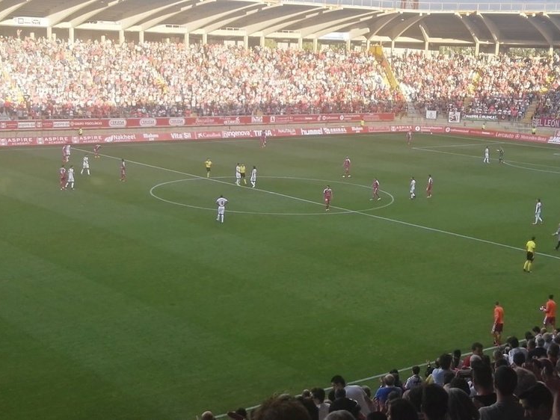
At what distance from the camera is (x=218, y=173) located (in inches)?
1840

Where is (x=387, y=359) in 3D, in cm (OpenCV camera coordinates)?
(245, 341, 1864)

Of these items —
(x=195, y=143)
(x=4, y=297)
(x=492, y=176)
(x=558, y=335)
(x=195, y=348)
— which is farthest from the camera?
(x=195, y=143)

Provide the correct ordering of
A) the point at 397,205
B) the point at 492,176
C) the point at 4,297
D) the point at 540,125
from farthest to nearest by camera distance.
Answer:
the point at 540,125 > the point at 492,176 > the point at 397,205 > the point at 4,297

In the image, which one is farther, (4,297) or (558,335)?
(4,297)

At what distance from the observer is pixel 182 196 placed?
38532mm

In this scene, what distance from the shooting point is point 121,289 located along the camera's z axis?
2316 centimetres

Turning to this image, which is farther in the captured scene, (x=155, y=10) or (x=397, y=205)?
(x=155, y=10)

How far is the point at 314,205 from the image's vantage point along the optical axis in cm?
3704

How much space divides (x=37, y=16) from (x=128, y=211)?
4574 cm

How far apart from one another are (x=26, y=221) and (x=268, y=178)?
16.4m

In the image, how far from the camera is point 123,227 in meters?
31.4

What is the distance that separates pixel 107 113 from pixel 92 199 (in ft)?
97.1

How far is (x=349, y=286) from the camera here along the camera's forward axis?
24.2m

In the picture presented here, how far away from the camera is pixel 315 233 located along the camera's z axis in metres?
31.3

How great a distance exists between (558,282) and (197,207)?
16.2 m

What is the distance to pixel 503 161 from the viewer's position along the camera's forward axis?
55.8 meters

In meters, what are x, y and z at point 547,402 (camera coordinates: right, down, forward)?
(2.16, 1.55, 6.62)

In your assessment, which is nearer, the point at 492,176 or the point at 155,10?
the point at 492,176

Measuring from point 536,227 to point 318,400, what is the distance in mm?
25778

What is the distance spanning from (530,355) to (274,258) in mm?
14901

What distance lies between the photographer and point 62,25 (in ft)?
249

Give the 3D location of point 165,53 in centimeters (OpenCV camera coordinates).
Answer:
(-1089, -1491, 7780)
